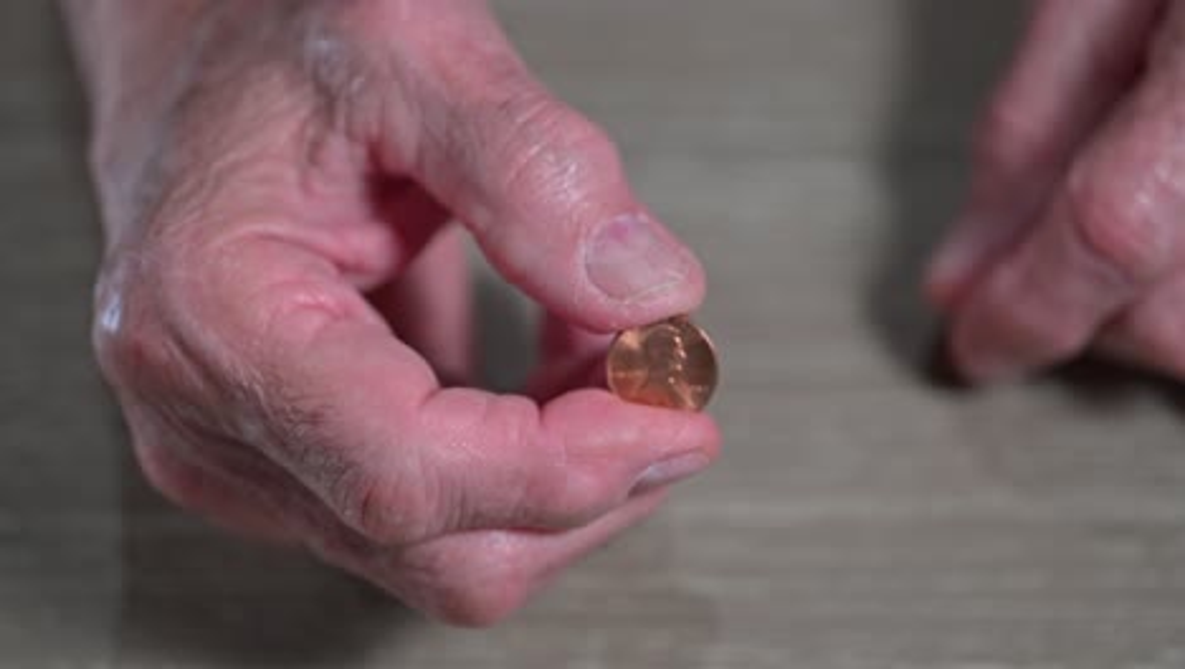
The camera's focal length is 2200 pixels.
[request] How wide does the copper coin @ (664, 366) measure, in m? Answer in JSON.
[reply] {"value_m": 0.019}
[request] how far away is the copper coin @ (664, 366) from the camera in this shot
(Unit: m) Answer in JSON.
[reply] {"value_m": 0.383}
